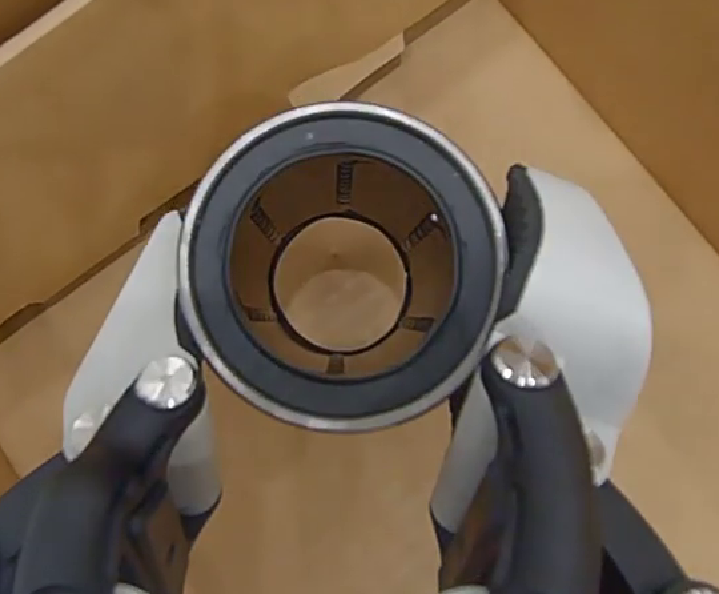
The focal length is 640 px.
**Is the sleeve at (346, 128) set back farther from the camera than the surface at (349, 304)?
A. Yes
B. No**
B

